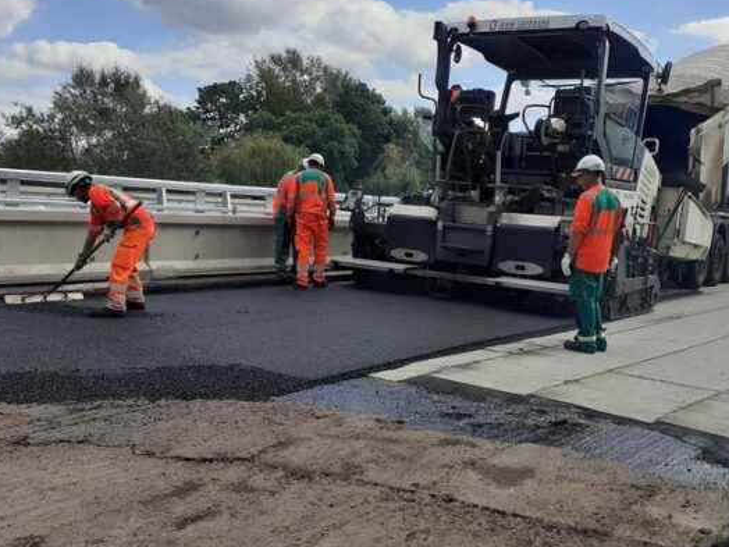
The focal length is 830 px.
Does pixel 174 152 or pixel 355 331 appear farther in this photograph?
pixel 174 152

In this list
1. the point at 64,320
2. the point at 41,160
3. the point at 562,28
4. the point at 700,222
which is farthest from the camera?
the point at 41,160

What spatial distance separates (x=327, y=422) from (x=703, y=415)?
2158 millimetres

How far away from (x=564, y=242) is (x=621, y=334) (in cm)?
114

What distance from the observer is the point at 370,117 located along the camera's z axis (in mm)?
55805

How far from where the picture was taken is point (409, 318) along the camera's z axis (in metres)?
7.53

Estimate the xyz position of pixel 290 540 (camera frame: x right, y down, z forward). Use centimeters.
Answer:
(-24, 87, 272)

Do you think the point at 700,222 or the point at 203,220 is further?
the point at 700,222

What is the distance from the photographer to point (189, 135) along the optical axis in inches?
1632

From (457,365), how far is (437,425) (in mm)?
1454

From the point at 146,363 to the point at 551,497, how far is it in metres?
2.89

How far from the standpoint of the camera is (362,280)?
994 cm

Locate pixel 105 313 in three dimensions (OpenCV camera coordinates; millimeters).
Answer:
(-2058, 322, 6817)

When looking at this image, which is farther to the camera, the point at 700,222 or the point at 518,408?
the point at 700,222

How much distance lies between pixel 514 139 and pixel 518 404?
5169 mm

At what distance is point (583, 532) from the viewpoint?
2847 millimetres

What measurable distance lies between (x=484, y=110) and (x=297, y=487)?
6.76 metres

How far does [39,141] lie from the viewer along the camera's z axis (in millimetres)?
40041

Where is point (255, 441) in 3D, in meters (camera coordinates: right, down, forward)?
(-0.48, 0.75, 3.73)

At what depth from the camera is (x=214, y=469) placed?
11.1ft

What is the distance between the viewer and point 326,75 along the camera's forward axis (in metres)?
68.1

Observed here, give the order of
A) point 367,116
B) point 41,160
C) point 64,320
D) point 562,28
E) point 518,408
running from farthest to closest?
point 367,116 > point 41,160 > point 562,28 > point 64,320 > point 518,408

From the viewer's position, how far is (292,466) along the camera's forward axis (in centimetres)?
343
